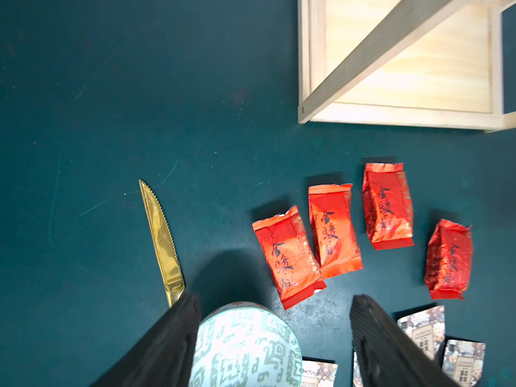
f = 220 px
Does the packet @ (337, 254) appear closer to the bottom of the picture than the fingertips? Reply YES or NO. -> NO.
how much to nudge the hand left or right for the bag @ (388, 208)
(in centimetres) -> Looks like 13.7cm right.
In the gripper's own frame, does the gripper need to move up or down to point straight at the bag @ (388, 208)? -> Go down.
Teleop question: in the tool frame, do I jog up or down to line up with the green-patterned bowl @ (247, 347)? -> It's down in the gripper's frame.
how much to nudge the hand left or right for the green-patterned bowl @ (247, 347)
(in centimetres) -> Looks like 3.1cm left.
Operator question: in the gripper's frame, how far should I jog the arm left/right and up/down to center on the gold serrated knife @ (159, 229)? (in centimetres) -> Move the gripper 12.4cm left and 6.1cm down.
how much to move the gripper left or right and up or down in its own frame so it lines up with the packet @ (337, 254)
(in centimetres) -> You'd move 7.3cm right and 10.0cm down.
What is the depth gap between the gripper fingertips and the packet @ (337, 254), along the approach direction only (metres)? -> I'd say 0.135m.
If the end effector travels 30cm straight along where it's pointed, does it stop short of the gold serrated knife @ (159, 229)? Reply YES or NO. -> NO.
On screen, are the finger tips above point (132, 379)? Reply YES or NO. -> YES.
